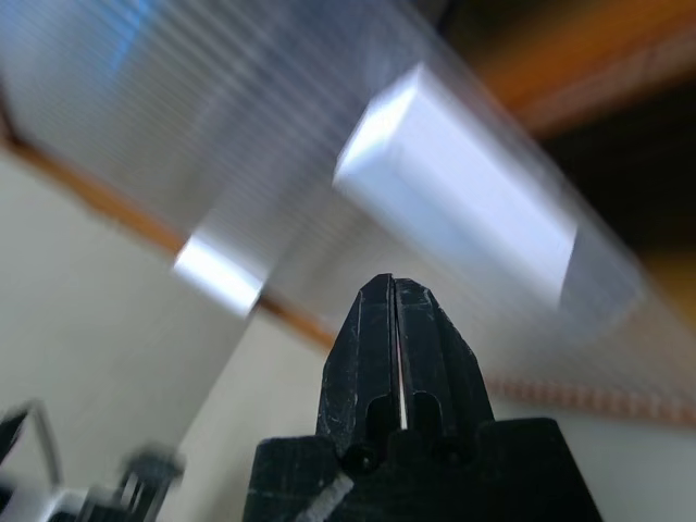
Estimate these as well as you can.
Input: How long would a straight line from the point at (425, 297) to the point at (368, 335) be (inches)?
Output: 0.7
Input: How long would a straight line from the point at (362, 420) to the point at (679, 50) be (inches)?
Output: 4.1
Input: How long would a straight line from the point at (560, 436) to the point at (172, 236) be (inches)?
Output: 9.9
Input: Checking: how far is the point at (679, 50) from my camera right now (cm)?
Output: 9.3
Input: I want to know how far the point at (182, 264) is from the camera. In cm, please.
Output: 26.4
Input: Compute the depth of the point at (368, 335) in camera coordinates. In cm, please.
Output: 8.2
